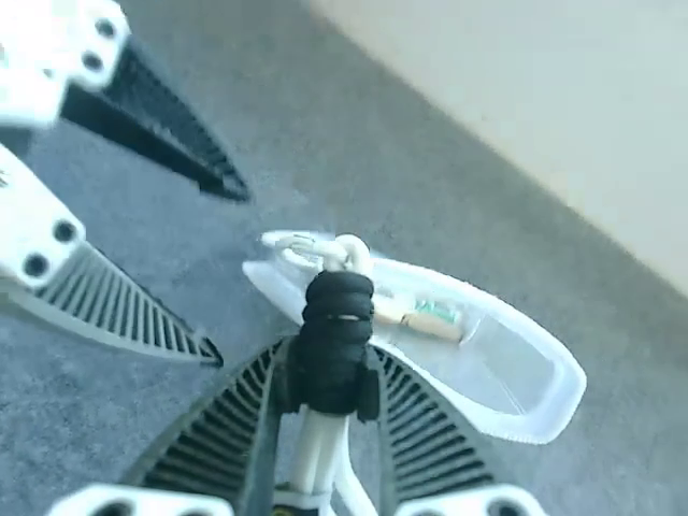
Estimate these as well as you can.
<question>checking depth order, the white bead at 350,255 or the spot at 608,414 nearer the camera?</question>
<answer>the white bead at 350,255</answer>
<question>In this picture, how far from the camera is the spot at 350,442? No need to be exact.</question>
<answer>29 centimeters</answer>
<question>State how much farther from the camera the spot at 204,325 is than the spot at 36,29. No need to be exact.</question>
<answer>19 centimeters</answer>
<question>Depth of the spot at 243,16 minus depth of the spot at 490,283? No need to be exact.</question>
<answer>10 centimeters</answer>
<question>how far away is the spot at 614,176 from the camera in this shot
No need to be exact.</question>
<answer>50 centimeters</answer>
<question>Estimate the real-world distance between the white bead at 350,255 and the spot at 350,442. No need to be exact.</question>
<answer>20 centimeters</answer>
